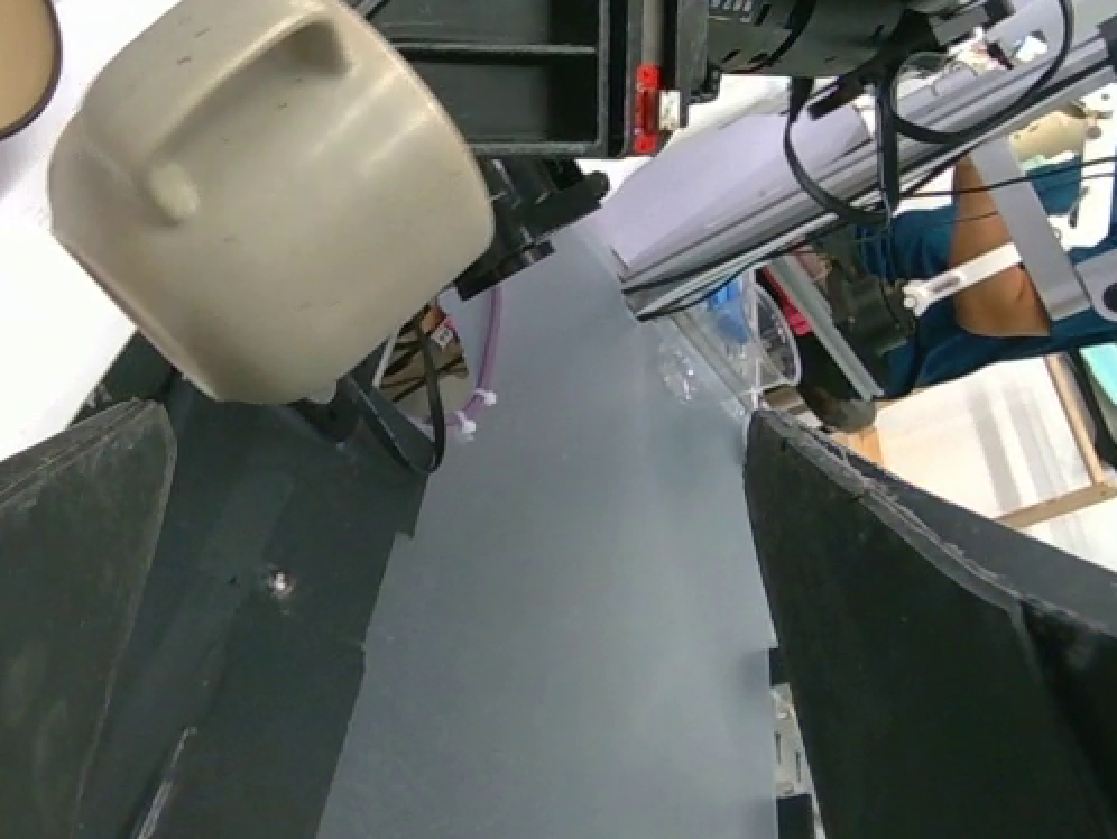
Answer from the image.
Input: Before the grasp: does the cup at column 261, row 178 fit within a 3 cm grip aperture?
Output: nope
